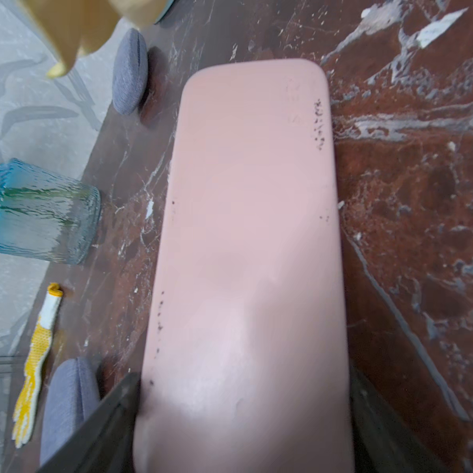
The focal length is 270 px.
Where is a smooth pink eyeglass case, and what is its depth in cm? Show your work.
Location: (250, 245)
Edges: (157, 266), (341, 266)
Apparent span = 341 − 157 = 184 px
True span ≈ 6.6 cm
Distance from the camera = focal length × true span / apparent span = 270 × 6.6 / 184 = 9.7 cm
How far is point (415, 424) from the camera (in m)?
0.086
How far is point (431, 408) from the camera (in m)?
0.084
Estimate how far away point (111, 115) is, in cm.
50.5
